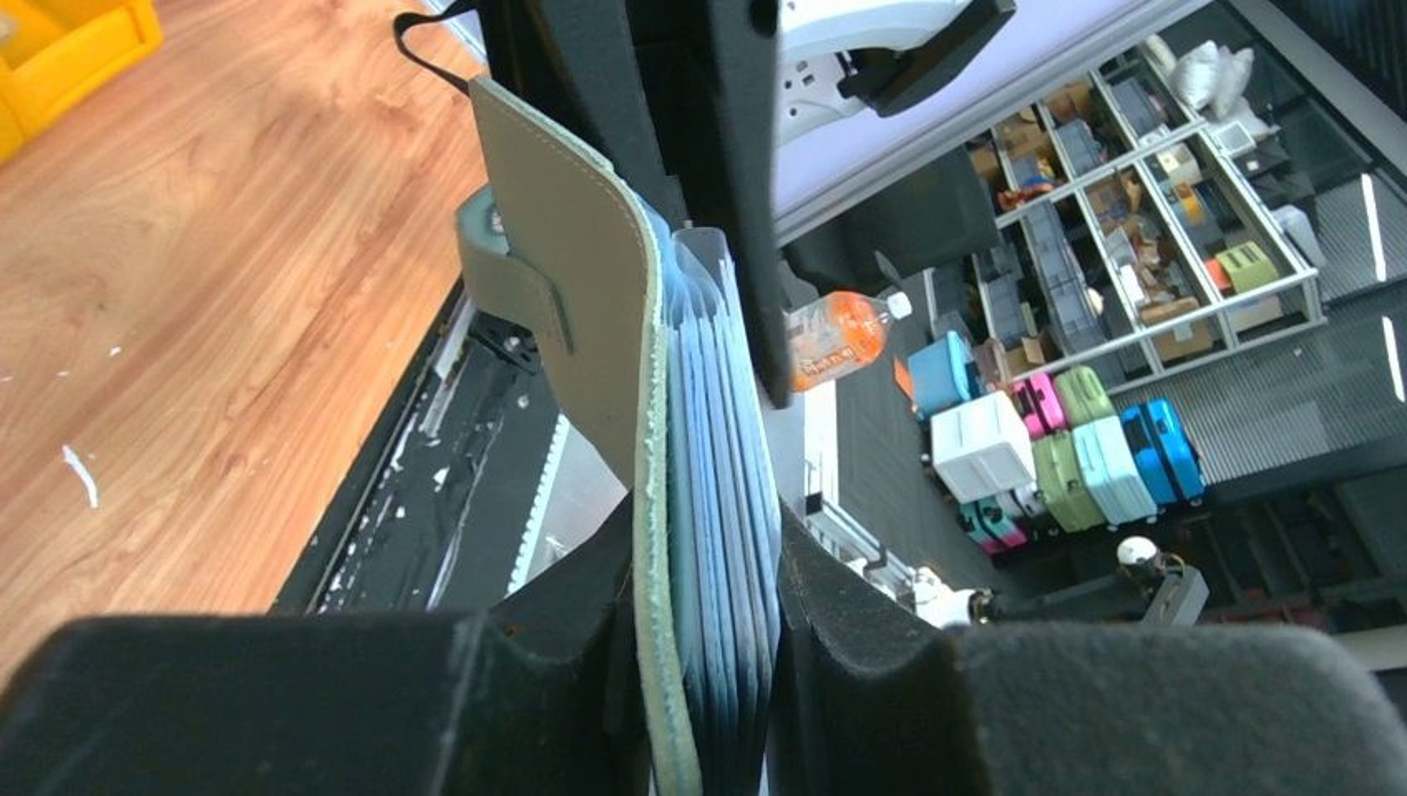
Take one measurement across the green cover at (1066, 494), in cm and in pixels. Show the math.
Real size: about 56.3 cm
Edge pixels: (1043, 437), (1081, 530)
Size in the image = sqrt((1081 - 1043)^2 + (530 - 437)^2) = 100 px
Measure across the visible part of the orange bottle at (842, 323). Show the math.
Real size: about 10.7 cm
Edge pixels: (831, 294), (860, 369)
Size in the image = sqrt((860 - 831)^2 + (369 - 294)^2) = 80 px
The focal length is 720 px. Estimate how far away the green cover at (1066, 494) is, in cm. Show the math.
Depth = focal length * real size / size in the image = 720 * 56.3 / 100 = 405.4 cm
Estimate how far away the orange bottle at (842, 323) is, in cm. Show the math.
Depth = focal length * real size / size in the image = 720 * 10.7 / 80 = 96.3 cm
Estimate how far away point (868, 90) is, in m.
0.477
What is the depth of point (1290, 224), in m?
4.068
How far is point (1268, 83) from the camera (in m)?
4.510
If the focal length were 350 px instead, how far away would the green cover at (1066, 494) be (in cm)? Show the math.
Depth = focal length * real size / size in the image = 350 * 56.3 / 100 = 197.1 cm
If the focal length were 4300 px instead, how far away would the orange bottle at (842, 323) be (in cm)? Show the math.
Depth = focal length * real size / size in the image = 4300 * 10.7 / 80 = 575.1 cm
